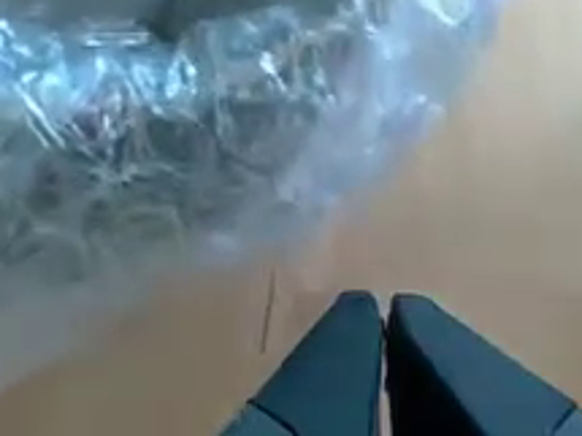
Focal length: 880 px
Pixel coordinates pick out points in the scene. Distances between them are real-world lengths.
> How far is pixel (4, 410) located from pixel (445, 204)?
Around 10.0 centimeters
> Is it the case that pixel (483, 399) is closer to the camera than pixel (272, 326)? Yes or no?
Yes
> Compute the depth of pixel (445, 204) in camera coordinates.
Around 19.4 centimeters
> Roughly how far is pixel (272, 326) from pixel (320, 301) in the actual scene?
Around 1.2 centimeters
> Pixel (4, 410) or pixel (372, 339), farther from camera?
Pixel (4, 410)
